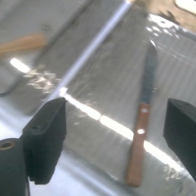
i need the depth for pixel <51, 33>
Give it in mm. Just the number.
281
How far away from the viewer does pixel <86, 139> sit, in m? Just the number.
0.222
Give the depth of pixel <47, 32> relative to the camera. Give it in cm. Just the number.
28.2
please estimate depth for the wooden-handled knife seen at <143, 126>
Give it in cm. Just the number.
22.3
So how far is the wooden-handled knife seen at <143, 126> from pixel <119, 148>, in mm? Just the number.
40
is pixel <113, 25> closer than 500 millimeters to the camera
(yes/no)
yes
